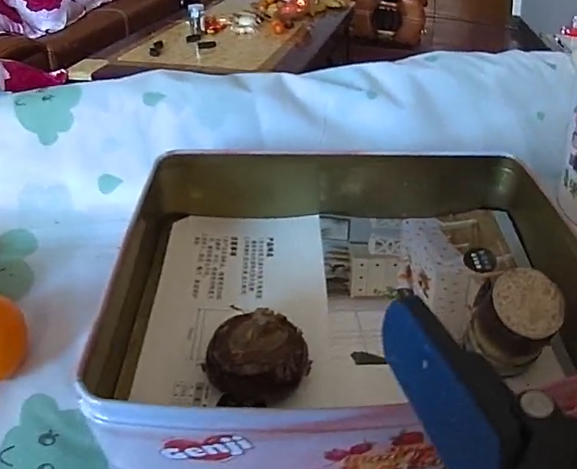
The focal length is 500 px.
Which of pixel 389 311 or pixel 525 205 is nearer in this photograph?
pixel 389 311

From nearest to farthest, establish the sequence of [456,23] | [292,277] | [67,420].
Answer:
[67,420], [292,277], [456,23]

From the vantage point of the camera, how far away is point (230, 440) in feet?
0.458

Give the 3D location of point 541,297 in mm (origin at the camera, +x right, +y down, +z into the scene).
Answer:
(106, 29, 184)

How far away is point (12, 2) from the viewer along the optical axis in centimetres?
200.4

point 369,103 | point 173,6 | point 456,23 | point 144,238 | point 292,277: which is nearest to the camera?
point 144,238

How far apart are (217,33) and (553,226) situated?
1743 mm

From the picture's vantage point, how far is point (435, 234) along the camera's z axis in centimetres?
27.2

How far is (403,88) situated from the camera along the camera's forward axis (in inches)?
12.36

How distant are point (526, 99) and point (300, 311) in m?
0.240

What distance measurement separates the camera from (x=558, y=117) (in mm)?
331

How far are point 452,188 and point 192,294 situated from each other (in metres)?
0.153

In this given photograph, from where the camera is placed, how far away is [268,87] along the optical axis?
30.1 cm

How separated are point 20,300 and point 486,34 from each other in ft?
13.682

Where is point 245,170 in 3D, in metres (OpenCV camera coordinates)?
(-0.022, -0.033, 0.254)

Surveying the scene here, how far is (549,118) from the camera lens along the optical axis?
1.080 ft

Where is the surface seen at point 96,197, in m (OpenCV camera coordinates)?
(-0.109, -0.020, 0.265)

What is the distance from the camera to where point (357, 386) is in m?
0.195

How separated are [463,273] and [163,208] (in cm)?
16.4

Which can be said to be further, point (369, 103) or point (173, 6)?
point (173, 6)

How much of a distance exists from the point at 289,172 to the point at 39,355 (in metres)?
0.152

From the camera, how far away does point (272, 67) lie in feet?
4.717
